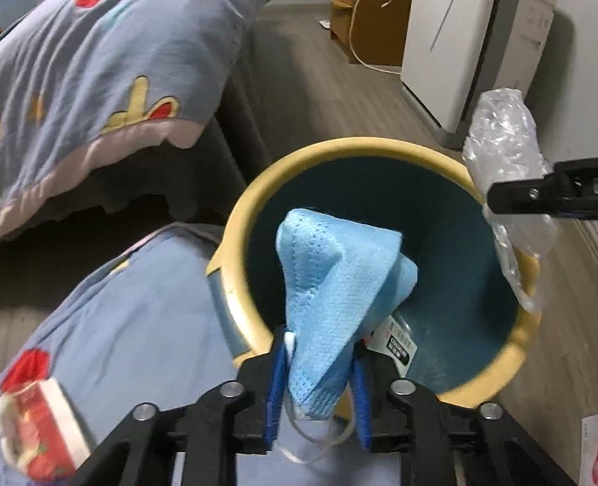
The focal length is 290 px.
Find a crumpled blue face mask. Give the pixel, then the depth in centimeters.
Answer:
(340, 289), 9.3 centimeters

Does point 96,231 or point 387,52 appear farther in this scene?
point 387,52

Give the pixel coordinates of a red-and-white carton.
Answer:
[38,427]

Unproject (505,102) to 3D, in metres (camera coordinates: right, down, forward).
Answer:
(0.128, -0.093, 0.137)

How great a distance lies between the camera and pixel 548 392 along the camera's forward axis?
33.0cm

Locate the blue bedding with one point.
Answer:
(140, 308)

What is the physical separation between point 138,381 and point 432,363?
338 millimetres

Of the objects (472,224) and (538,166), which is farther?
(472,224)

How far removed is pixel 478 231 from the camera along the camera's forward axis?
0.843 feet

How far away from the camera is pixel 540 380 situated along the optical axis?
13.64 inches

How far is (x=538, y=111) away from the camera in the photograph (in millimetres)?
572

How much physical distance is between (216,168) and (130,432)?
0.364 meters

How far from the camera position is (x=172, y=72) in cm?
17.9

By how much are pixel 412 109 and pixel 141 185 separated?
2.737ft

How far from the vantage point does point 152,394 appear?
175mm

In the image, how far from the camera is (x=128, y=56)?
0.174 m

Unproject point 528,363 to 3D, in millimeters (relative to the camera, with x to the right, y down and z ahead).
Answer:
(406, 209, 371)

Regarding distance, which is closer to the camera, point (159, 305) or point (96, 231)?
point (159, 305)

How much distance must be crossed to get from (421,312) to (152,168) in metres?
0.422

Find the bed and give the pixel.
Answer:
[81, 69]

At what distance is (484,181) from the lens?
0.493ft

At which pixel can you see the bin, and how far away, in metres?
(245, 213), 0.228 metres
